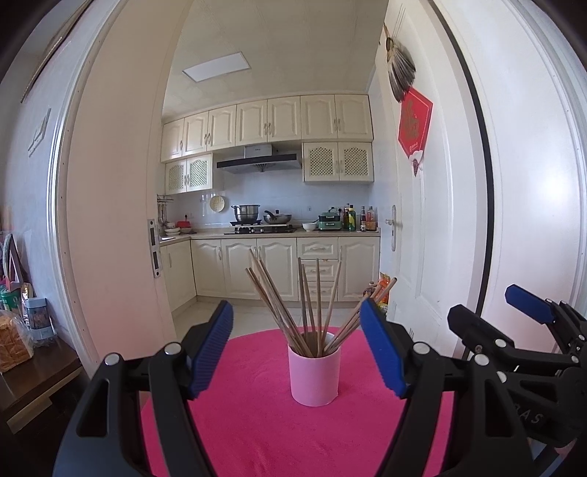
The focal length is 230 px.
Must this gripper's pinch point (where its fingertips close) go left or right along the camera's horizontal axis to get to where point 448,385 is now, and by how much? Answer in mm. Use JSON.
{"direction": "right", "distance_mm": 62}

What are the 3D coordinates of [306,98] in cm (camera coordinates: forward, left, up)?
(213.0, -12.6, 163.2)

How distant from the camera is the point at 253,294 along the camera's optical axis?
2.413m

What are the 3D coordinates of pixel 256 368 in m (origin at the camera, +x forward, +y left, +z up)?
(0.410, 0.080, -0.248)

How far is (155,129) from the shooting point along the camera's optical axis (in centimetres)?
44.2

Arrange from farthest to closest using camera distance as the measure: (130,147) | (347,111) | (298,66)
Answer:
(347,111)
(298,66)
(130,147)

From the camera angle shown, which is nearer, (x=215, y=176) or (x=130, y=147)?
(x=130, y=147)

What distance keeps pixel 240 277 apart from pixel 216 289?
352 mm

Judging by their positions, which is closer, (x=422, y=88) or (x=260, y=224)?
(x=422, y=88)

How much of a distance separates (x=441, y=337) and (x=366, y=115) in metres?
2.312

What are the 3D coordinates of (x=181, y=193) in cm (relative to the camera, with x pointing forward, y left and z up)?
(277.2, 156.9, 72.3)

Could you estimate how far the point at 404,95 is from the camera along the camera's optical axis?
74.7cm

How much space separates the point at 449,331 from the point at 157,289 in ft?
2.649

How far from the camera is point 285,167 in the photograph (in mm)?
2491

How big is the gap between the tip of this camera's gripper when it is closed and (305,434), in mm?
263

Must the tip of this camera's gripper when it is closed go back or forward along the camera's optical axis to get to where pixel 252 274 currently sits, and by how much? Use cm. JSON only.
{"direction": "forward", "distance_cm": 22.4}

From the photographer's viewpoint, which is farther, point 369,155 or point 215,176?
point 215,176

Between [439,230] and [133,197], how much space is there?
2.813 ft

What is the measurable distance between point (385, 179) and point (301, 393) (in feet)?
6.110

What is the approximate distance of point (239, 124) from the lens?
2274mm

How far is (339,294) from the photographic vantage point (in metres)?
2.271

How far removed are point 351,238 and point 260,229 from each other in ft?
3.194

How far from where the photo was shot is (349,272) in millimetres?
2217

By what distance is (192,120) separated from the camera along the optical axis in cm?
232.5

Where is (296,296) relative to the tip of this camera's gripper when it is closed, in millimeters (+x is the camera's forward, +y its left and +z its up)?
(2213, -12, -493)

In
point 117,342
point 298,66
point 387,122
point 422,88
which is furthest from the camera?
point 298,66

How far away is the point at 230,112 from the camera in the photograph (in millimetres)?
2258
